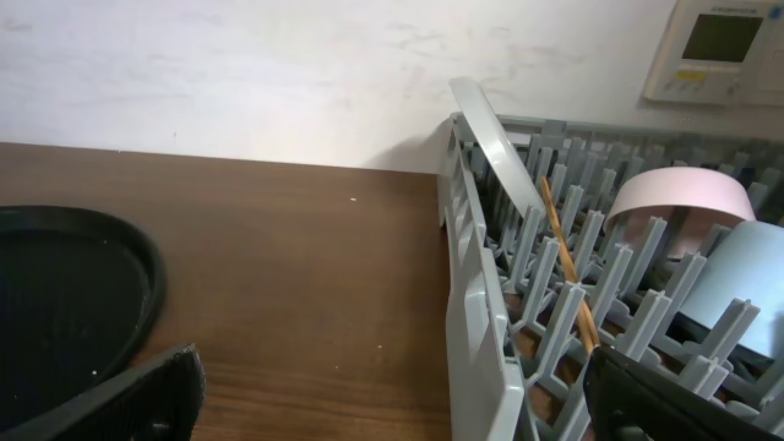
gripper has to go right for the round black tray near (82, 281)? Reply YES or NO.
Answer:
NO
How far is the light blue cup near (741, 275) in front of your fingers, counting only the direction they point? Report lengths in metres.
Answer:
about 0.169 metres
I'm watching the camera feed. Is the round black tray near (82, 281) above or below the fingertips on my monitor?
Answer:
above
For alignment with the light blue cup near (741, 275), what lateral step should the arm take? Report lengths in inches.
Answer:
right 9.9 inches
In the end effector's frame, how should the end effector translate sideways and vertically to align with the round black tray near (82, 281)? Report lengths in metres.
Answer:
left 0.281 metres / down 0.130 metres
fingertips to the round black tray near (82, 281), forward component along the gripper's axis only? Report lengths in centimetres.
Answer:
about 22.9 centimetres
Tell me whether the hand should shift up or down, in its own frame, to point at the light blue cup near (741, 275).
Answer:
down
